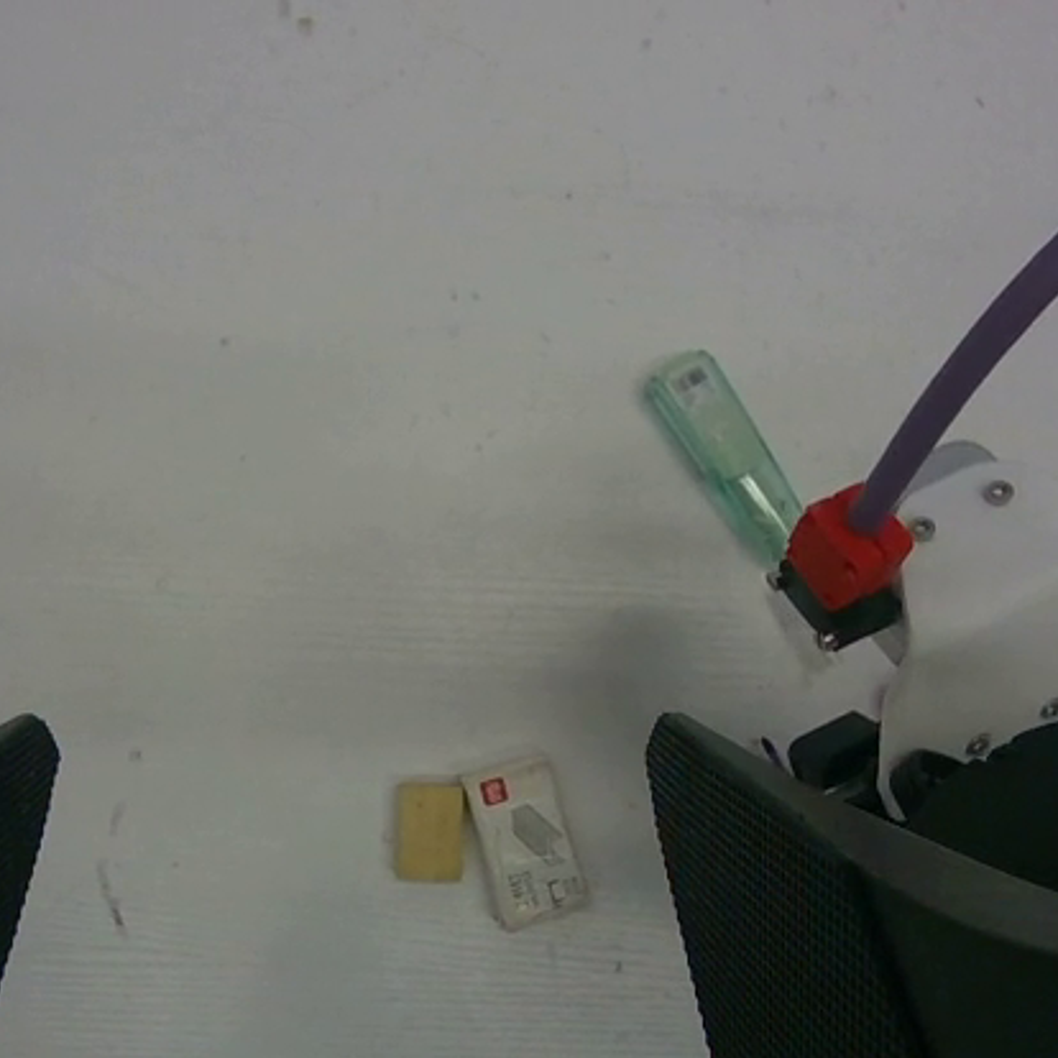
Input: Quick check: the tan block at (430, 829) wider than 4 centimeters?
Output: No.
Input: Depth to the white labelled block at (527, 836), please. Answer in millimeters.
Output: About 334 millimeters.
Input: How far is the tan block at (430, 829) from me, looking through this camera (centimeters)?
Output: About 33.6 centimeters.
